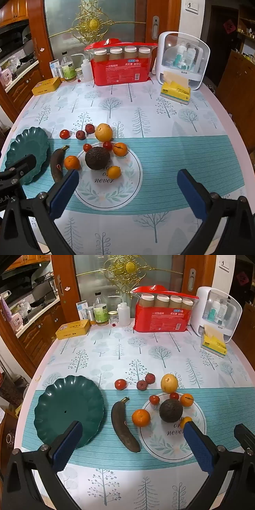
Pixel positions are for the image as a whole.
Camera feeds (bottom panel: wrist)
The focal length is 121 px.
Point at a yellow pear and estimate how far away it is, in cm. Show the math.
Position in the image: (169, 383)
Opposite edges: (169, 373), (169, 393)
Apparent span = 393 − 373 = 20 px
Actual span ≈ 5.7 cm
Depth = focal length × actual span / apparent span = 121 × 5.7 / 20 = 34.5 cm
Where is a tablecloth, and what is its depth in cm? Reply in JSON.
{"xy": [152, 349], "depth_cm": 46.8}
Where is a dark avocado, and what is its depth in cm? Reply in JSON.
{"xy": [171, 411], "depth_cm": 26.8}
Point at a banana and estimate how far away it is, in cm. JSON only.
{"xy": [124, 426], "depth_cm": 27.6}
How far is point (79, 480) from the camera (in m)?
0.22
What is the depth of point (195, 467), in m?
0.23
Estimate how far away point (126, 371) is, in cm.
40.4
